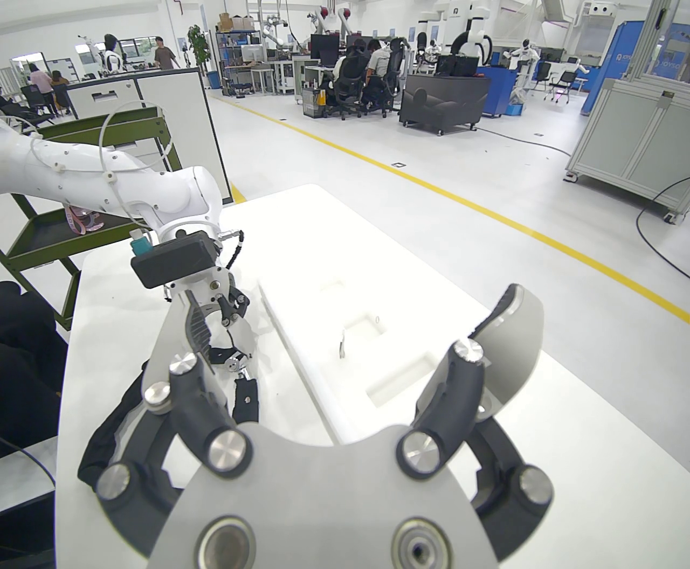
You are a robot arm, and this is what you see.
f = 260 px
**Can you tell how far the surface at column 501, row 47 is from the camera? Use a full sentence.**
The camera is separated from the surface at column 501, row 47 by 4.58 m.

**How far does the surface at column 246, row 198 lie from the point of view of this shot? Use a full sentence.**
The surface at column 246, row 198 sits 1.97 m from the camera.

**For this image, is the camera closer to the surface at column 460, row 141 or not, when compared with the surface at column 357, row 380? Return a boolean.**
False

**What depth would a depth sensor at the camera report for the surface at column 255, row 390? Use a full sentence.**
The surface at column 255, row 390 sits 0.32 m from the camera.

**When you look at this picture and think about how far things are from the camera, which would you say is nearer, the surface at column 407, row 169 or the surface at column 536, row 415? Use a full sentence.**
Depth-wise, of the surface at column 407, row 169 and the surface at column 536, row 415, the nearer is the surface at column 536, row 415.

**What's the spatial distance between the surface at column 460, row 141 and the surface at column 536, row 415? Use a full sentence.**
The 3D distance between the surface at column 460, row 141 and the surface at column 536, row 415 comes to 3.57 m.

